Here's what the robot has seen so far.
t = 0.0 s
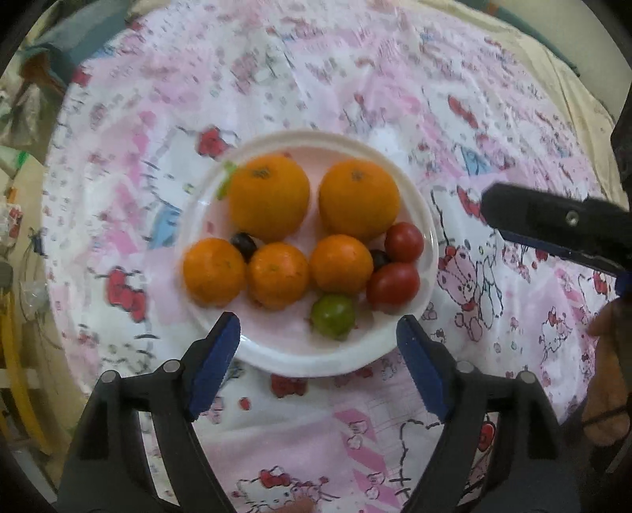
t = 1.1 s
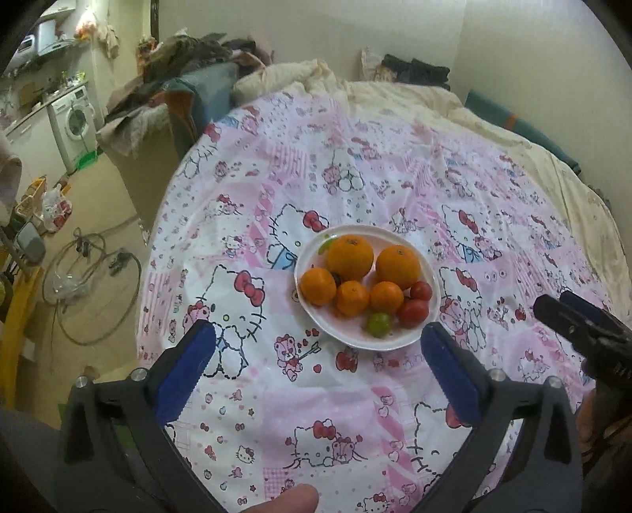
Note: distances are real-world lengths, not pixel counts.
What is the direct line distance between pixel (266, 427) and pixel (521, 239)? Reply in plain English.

A string stretched from pixel (266, 427) to pixel (521, 239) would measure 58.2 cm.

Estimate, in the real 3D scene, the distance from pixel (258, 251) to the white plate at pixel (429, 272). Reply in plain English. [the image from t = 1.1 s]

The estimated distance from the white plate at pixel (429, 272) to pixel (258, 251) is 24.3 cm.

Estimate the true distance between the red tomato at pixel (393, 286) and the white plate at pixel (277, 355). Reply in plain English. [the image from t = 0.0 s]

A straight line from the red tomato at pixel (393, 286) to the white plate at pixel (277, 355) would be 8.9 cm long.

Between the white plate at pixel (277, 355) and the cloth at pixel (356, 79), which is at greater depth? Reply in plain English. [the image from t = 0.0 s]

Between the white plate at pixel (277, 355) and the cloth at pixel (356, 79), the object deeper in the scene is the cloth.

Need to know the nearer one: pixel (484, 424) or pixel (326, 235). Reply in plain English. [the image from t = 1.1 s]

From the camera's viewpoint, the closer of pixel (484, 424) and pixel (326, 235) is pixel (484, 424).

